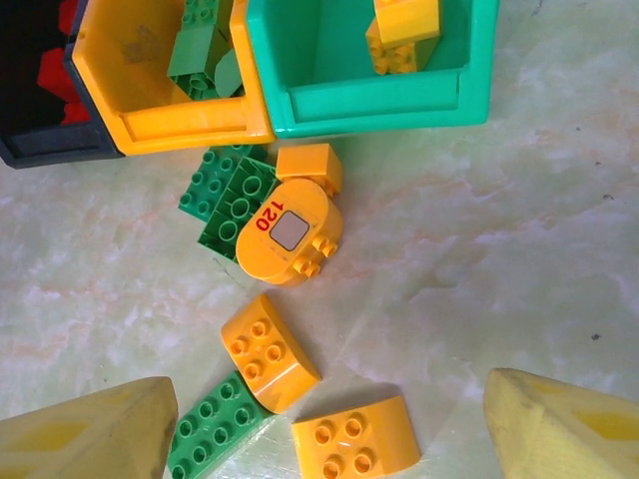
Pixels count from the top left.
Distance of the orange-yellow bin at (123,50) from the gripper fingertips?
27.8 cm

Distance of the green brick at (214,429) from the gripper fingertips?
14.8 cm

Distance of the yellow brick at (360,443) from the gripper fingertips?
11.3 cm

